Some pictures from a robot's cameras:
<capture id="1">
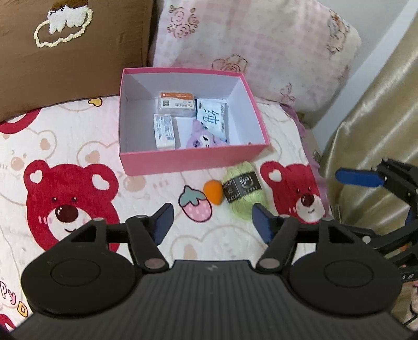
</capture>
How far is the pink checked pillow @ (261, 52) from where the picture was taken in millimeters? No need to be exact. Roughly 423 mm.
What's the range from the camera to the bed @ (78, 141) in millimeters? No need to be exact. Estimated at 379 mm.
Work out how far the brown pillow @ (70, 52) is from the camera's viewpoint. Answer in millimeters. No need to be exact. It's about 269 mm away.
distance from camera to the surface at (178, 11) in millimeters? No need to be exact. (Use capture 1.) About 293 mm.
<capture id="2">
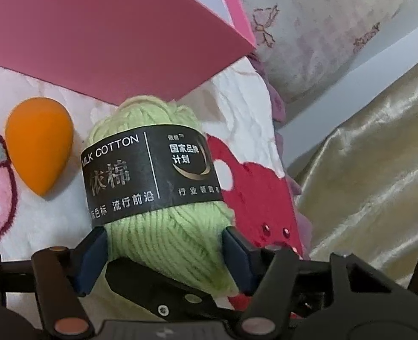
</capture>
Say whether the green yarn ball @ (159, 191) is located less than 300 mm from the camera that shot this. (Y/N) Y.
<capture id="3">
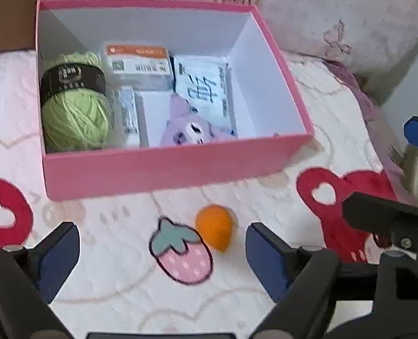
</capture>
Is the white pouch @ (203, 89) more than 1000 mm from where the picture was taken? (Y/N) N.
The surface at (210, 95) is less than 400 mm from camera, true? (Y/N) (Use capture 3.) N.
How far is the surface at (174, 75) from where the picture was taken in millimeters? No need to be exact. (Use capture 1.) I'd say 402 mm.
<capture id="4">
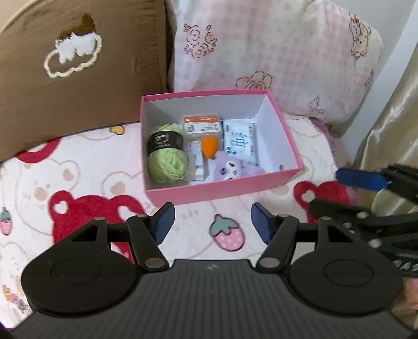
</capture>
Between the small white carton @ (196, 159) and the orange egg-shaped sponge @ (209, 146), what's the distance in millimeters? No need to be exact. They're about 40 mm apart.
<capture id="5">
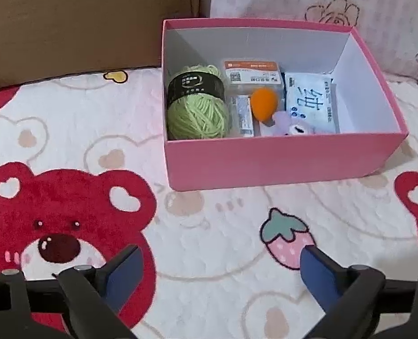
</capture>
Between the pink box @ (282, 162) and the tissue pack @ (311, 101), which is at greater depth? The tissue pack, it's more distant.
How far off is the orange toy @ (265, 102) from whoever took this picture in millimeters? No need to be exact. 448 mm from the camera.
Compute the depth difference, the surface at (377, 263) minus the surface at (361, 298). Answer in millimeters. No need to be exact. The surface at (377, 263) sits 314 mm further back.
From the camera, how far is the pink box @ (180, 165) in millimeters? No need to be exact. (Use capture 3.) Somewhere near 400 mm.
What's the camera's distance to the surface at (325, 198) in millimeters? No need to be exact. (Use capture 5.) Around 434 mm.
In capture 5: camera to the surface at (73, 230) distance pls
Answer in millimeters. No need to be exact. 391 mm.
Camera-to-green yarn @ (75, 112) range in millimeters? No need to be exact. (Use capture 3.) Around 373 mm.
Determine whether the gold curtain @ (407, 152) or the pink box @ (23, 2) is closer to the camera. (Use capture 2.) Pretty sure it's the pink box.
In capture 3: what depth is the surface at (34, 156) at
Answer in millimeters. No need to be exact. Looks like 419 mm.
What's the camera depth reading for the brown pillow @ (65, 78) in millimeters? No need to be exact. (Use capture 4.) It's 282 mm away.
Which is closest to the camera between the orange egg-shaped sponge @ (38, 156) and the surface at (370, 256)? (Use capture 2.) Closer: the orange egg-shaped sponge @ (38, 156)
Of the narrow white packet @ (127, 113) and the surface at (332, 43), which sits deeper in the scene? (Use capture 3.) Farther: the surface at (332, 43)
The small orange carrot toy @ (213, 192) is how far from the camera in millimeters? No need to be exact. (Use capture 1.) That's 414 mm.
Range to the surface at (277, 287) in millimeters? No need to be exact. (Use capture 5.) Approximately 375 mm.
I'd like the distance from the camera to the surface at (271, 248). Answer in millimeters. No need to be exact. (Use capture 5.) Estimated at 399 mm.
